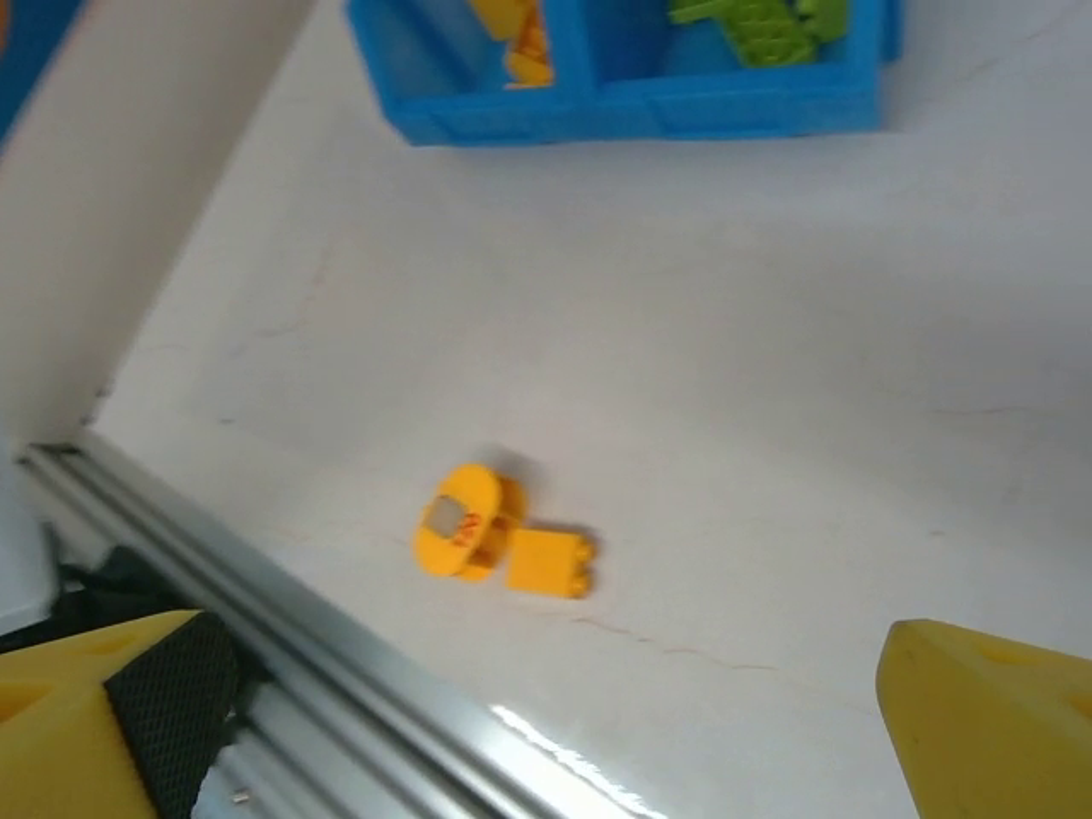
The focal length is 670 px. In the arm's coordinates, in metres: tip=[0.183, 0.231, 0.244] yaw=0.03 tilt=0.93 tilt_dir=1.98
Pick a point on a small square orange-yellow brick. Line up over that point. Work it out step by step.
Small square orange-yellow brick: at (548, 562)
Spot straight below the gripper: (787, 664)
Gap right in the picture ≈ -0.108 m
Gap up in the picture ≈ 0.048 m
Picture right, in the arm's axes = (cos(yaw), sin(yaw)) = (cos(0.03), sin(0.03)) = (1.000, 0.030)
Picture up, in the arm's axes = (-sin(yaw), cos(yaw)) = (-0.030, 1.000)
Move = gap right × picture right + gap up × picture up = -0.108 × (1.000, 0.030) + 0.048 × (-0.030, 1.000) = (-0.109, 0.045) m
New position = tip + move = (0.183, 0.231) + (-0.109, 0.045) = (0.074, 0.276) m
Distance to move = √((-0.109)² + 0.045²) = 0.118 m
Lined up already (within 0.02 m)? 0.118 ≥ 0.02, so no
